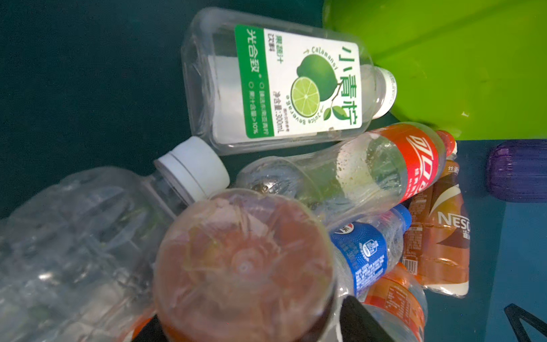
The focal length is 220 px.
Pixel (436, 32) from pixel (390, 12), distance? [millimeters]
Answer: 30 millimetres.
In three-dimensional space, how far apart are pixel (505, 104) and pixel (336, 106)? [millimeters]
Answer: 148 millimetres.
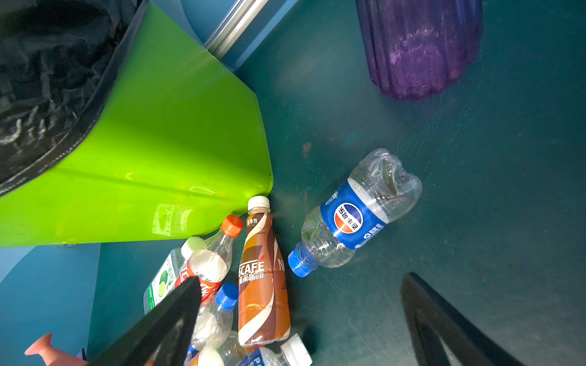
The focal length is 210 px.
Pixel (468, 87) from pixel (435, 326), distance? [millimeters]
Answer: 229 millimetres.
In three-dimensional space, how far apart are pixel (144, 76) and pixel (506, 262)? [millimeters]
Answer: 358 millimetres.
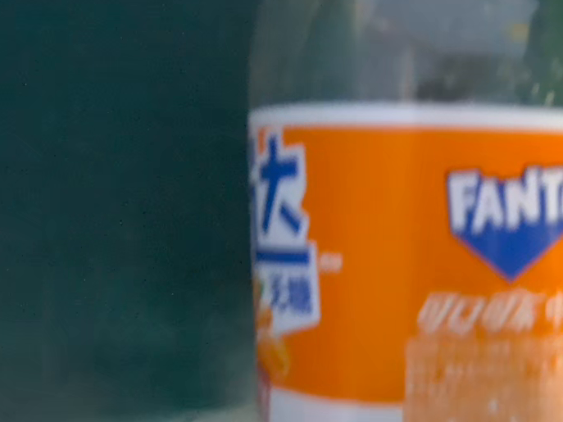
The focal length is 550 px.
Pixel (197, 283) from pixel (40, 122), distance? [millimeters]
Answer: 39 millimetres.
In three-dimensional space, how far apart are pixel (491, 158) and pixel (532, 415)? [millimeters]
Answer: 32 millimetres.
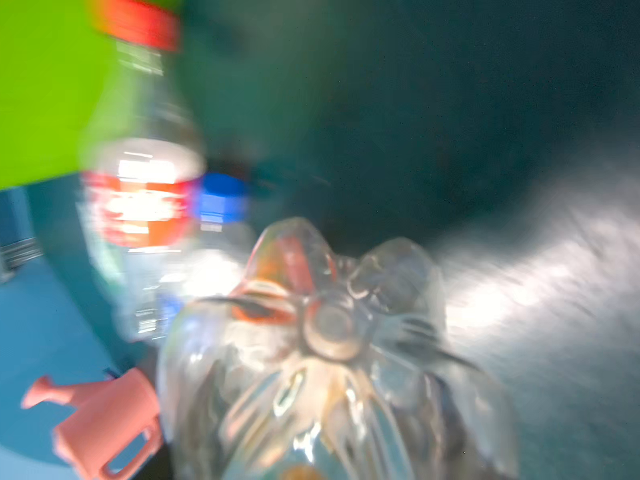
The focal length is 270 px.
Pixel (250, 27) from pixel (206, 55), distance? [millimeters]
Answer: 40 millimetres.
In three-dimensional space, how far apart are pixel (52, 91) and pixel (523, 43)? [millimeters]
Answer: 236 millimetres.
